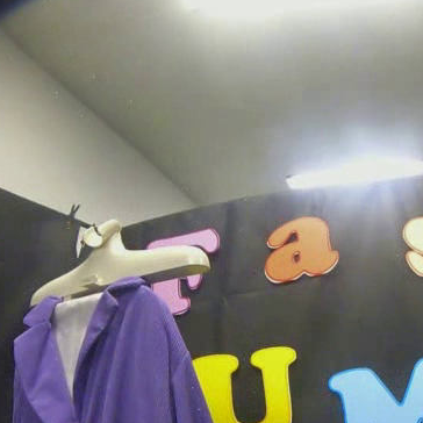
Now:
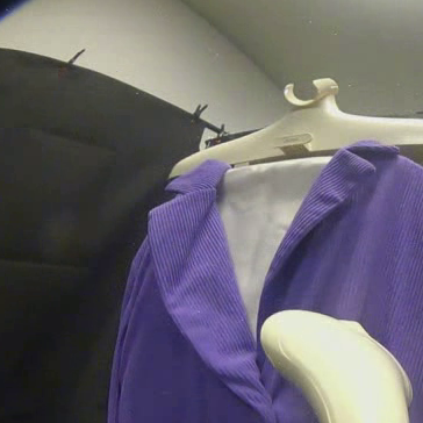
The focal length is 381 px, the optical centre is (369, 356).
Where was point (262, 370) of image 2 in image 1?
out of view
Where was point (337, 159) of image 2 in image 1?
[102, 298]
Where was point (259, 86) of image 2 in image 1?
[133, 170]
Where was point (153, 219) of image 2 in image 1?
[16, 345]
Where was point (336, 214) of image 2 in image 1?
[102, 337]
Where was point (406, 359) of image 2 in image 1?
[141, 421]
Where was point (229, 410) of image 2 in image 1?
out of view
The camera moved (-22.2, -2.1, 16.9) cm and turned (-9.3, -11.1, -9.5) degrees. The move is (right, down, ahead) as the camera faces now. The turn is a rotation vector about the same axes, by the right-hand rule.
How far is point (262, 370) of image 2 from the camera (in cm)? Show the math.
In image 1: out of view, so can't triangulate
Depth ≈ 28.6 cm
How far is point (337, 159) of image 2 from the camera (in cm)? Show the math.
In image 1: (102, 298)
Lens distortion: too large to triangulate
Depth ≈ 28.0 cm
